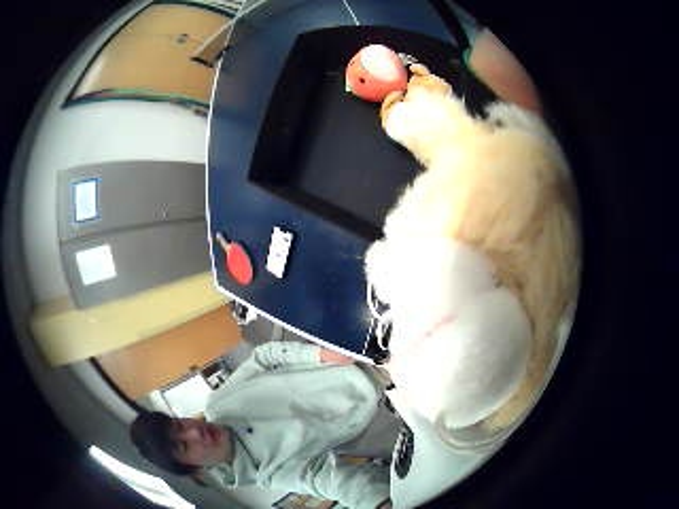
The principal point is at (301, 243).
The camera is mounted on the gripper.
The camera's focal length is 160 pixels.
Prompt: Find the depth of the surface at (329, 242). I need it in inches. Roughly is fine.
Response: 15 in

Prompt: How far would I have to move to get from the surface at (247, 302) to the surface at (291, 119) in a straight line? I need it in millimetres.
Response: 663 mm

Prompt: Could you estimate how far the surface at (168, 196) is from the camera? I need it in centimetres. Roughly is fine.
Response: 86 cm

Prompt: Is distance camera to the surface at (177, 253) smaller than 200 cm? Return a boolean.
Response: true

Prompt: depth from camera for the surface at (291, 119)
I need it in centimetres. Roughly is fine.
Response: 30 cm

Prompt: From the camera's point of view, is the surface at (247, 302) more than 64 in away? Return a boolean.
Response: false

